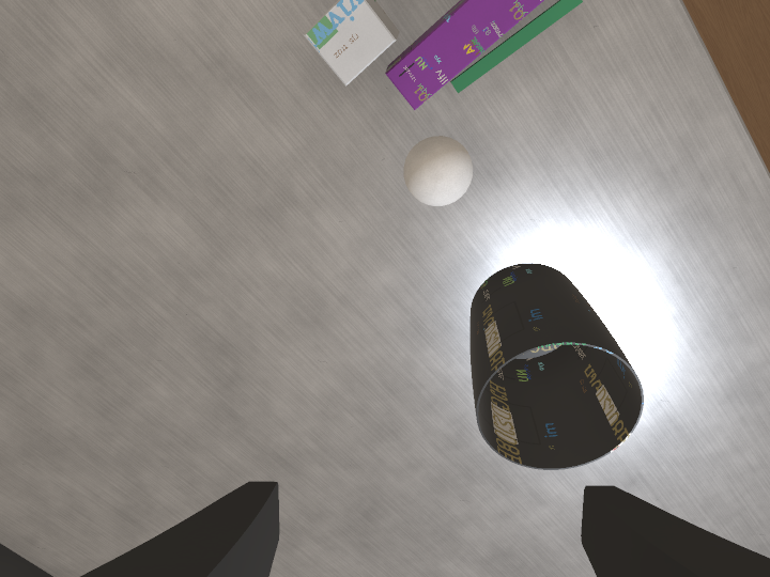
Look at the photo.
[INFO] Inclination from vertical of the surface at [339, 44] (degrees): 90°
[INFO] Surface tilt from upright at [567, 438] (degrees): 1°
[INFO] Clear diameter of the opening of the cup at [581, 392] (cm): 9.2 cm
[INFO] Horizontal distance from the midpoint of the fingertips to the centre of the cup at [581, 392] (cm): 13.1 cm
